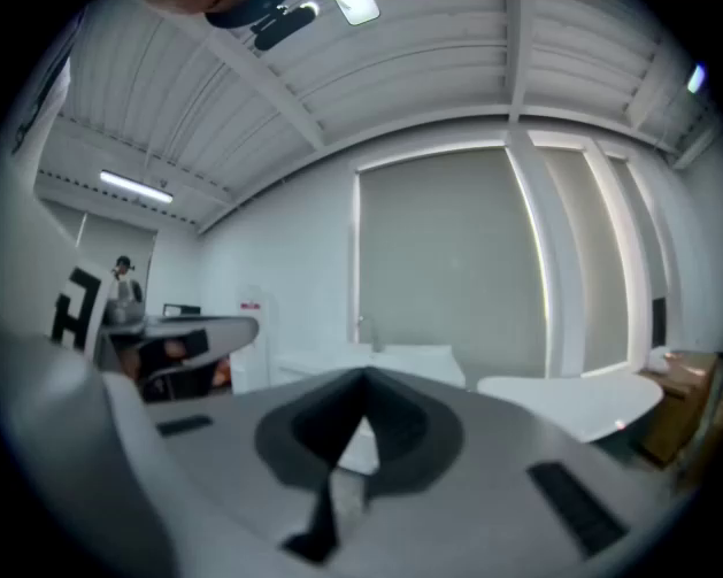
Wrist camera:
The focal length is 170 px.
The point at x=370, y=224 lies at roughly 1.58 metres from the camera.
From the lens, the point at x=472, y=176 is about 1.20 metres away.
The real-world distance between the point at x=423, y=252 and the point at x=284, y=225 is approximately 1.54 metres.
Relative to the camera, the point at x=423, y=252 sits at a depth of 1.34 metres.
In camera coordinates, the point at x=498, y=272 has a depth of 1.08 metres.
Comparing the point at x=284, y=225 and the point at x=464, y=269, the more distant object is the point at x=284, y=225.
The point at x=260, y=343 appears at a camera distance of 1.64 metres.
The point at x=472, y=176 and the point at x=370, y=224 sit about 1.04 metres from each other.
